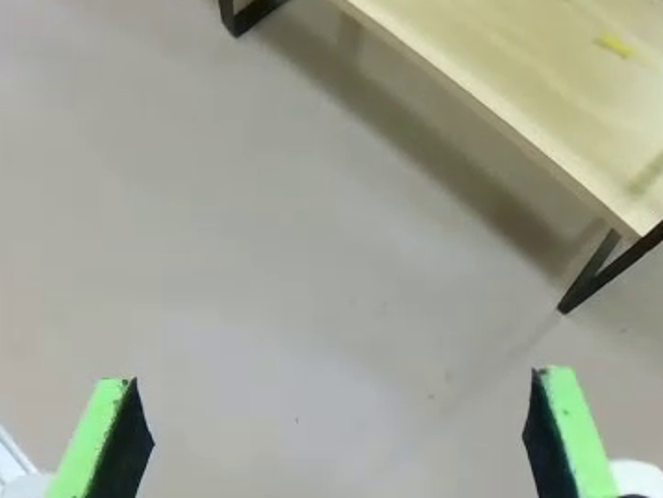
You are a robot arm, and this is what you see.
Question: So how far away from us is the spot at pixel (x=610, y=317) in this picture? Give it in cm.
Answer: 53.7

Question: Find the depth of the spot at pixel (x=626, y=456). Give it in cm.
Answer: 49.8

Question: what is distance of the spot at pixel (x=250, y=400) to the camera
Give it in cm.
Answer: 50.9

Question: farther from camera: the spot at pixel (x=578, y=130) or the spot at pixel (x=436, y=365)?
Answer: spot at pixel (x=436, y=365)

